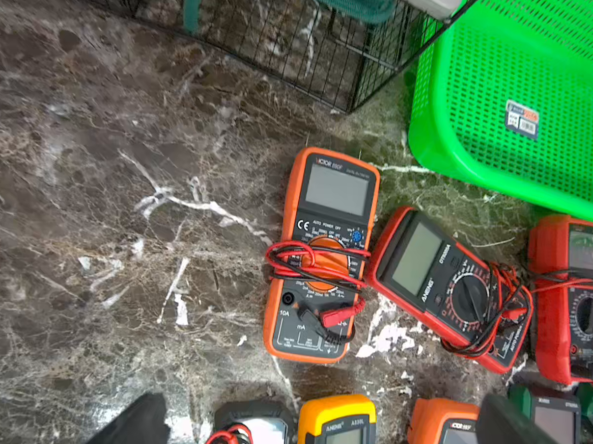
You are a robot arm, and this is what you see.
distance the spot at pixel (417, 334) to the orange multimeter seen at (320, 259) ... 155 mm.
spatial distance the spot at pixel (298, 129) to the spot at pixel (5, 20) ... 245 mm.
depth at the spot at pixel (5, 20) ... 280 mm.
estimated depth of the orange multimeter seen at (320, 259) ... 275 mm.
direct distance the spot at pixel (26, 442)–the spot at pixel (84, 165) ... 200 mm.
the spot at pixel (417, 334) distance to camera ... 344 mm.
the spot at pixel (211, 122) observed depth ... 311 mm.
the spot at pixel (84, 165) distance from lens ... 284 mm.
